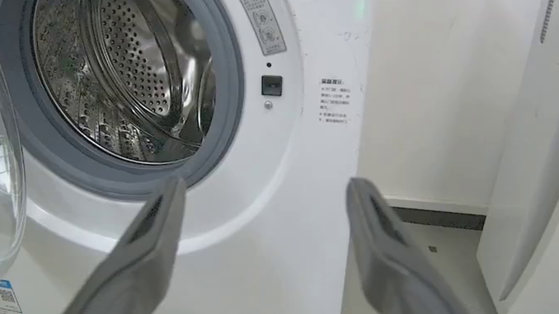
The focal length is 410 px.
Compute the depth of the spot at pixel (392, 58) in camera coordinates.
Close to 88.0 centimeters.
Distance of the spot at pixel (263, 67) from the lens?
Maybe 43.6 centimeters.
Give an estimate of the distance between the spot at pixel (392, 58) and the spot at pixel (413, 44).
Around 4.7 centimeters, point to point.
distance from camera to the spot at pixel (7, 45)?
Looks like 49.6 centimeters.
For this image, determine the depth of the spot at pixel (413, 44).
86.2 centimeters or so.
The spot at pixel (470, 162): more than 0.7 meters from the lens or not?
Yes
